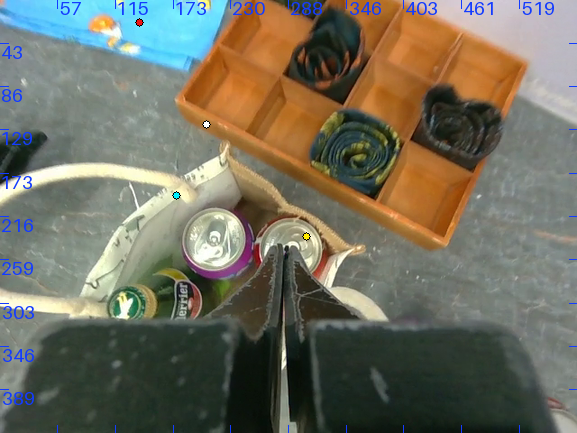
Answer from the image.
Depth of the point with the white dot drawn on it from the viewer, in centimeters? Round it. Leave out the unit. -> 42
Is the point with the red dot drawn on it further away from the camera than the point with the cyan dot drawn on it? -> Yes.
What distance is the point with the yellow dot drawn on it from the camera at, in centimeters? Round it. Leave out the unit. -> 30
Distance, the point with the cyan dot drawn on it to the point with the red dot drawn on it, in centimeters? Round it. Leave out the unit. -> 32
